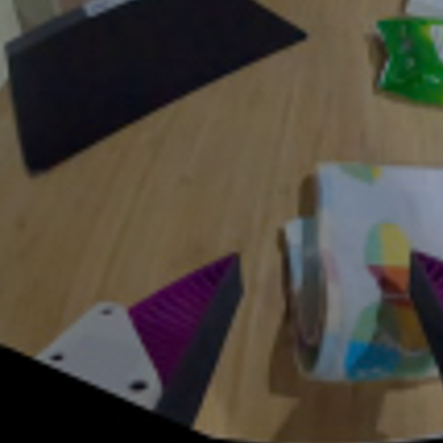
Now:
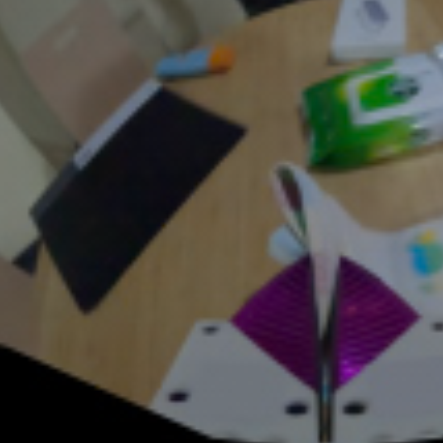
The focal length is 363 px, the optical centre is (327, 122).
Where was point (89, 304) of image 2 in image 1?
[41, 164]
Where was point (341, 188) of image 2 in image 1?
[413, 118]
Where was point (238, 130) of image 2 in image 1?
[297, 33]
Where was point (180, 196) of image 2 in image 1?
[213, 72]
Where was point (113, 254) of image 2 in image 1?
[101, 110]
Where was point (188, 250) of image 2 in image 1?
[210, 130]
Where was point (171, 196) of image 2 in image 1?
[201, 69]
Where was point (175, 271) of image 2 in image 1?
[186, 149]
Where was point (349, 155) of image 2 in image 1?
[428, 89]
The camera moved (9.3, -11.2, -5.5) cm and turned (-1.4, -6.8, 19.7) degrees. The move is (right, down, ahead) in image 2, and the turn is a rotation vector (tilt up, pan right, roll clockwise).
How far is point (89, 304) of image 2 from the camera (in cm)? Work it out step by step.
Match in image 1: (41, 164)
Lens distortion: too large to triangulate
Estimated depth ≈ 31.0 cm
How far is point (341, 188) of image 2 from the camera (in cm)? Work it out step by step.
Match in image 1: (413, 118)
Lens distortion: small
With the camera's turn undone = (413, 118) rotated by (1.4, 6.8, -19.7) degrees = (451, 72)
Disparity in y = 72 - 188 = -116 px
Pixels from centre = 72 - 122 = -50 px
Depth = (focal length * move down - pixels from centre * move ahead) / disparity = (363 * (-11.2) - (-50) * (-5.5)) / (-116) = (-4065.6 - 275) / (-116) = -4340.6 / (-116) = 37.4 cm
